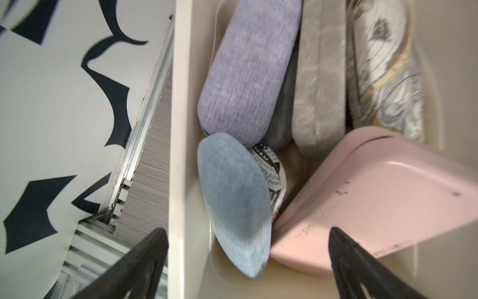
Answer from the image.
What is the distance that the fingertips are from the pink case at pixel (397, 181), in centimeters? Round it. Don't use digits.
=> Nine centimetres
